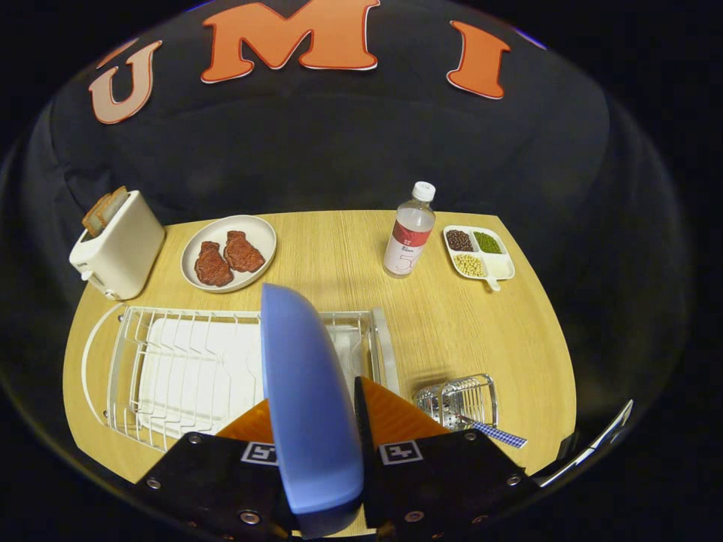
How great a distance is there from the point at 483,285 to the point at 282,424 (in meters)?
0.46

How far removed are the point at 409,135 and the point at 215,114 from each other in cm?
40.1

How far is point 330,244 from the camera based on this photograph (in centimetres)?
46.4

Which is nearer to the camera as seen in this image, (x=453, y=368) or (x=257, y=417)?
(x=257, y=417)

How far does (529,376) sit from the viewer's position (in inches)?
13.17

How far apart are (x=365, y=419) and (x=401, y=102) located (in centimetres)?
53.7

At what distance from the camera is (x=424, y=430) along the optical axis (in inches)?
3.18

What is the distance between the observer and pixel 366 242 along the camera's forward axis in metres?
0.47

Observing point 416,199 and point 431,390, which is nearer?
point 431,390

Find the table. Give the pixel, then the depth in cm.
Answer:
(445, 332), 37.6 cm

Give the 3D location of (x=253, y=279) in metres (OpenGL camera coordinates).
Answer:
(-0.176, -0.015, -0.375)

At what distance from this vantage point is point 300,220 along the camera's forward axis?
498 mm

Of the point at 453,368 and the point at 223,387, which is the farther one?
the point at 453,368

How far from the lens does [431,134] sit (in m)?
0.43

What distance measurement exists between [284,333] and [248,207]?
1.866ft

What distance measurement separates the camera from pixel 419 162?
501 millimetres

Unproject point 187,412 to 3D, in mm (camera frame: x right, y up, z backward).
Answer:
(-240, -232, -228)

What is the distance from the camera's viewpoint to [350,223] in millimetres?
506
